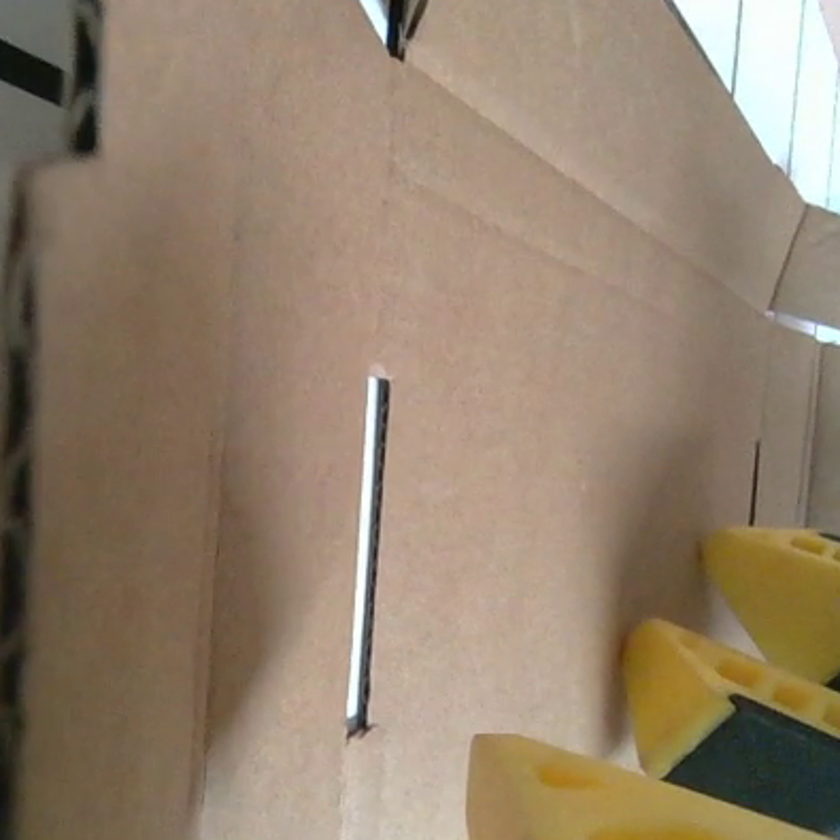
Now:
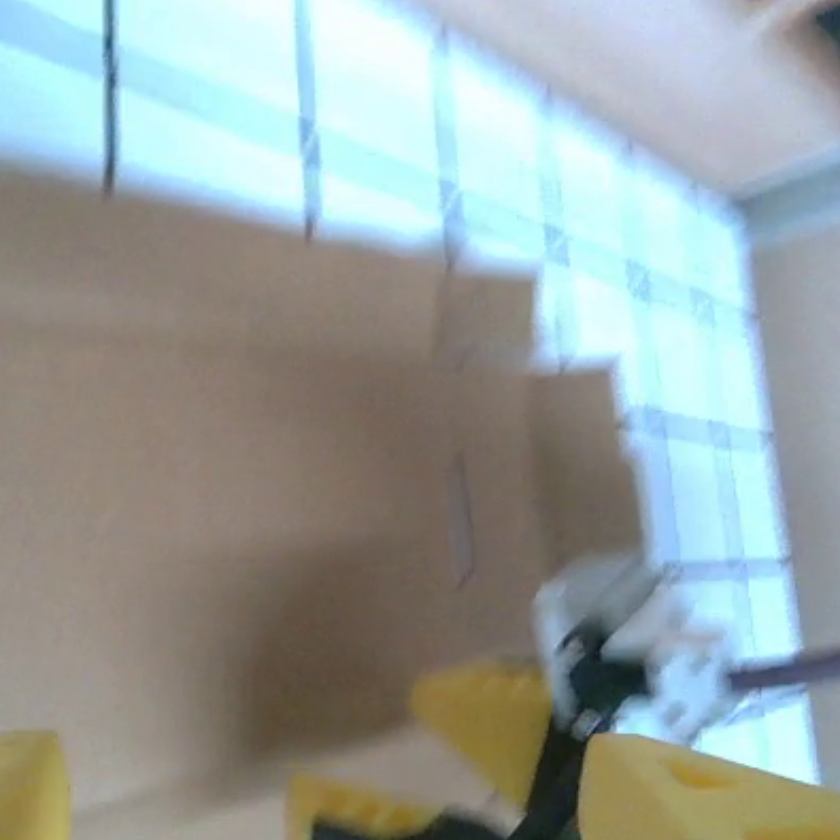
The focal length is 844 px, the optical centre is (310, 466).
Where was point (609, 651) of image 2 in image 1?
moved
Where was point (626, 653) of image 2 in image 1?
moved
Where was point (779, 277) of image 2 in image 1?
out of view
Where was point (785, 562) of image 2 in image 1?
out of view
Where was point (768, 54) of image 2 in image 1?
out of view
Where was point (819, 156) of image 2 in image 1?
out of view
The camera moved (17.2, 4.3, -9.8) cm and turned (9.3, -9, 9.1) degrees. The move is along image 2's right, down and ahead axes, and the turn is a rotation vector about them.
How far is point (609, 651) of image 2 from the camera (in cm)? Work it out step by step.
In image 1: it moved, so can't triangulate
Depth ≈ 22.3 cm
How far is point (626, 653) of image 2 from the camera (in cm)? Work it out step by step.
In image 1: it moved, so can't triangulate
Depth ≈ 22.1 cm
